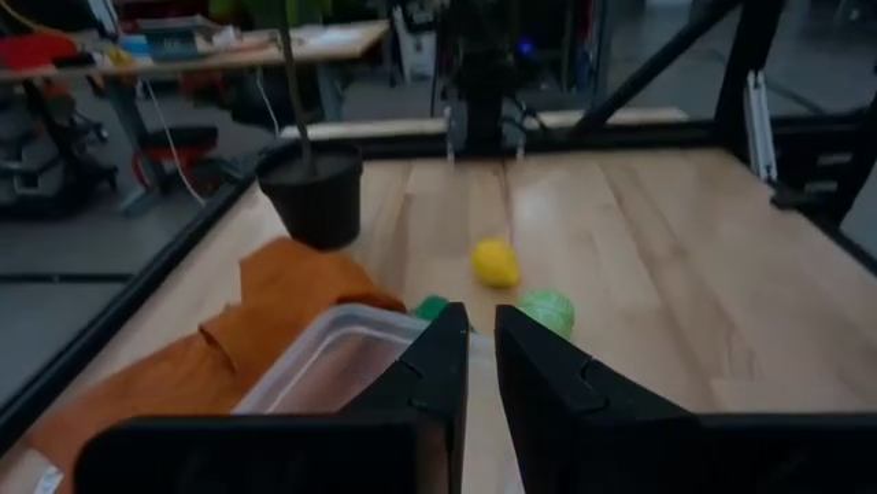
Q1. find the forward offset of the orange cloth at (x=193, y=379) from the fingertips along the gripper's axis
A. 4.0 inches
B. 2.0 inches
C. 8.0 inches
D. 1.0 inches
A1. C.

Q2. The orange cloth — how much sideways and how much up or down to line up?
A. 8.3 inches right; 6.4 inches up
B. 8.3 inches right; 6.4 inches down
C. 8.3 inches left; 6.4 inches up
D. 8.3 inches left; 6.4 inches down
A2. D.

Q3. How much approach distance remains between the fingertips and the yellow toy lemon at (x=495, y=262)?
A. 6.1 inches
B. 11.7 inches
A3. B.

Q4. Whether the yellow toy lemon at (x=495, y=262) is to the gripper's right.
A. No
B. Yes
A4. B.

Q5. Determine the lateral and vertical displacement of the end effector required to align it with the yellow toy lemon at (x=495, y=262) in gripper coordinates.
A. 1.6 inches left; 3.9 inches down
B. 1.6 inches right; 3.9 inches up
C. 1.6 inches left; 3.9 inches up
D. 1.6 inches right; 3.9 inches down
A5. D.

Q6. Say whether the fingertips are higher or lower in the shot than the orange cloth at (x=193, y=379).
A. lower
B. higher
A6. B.

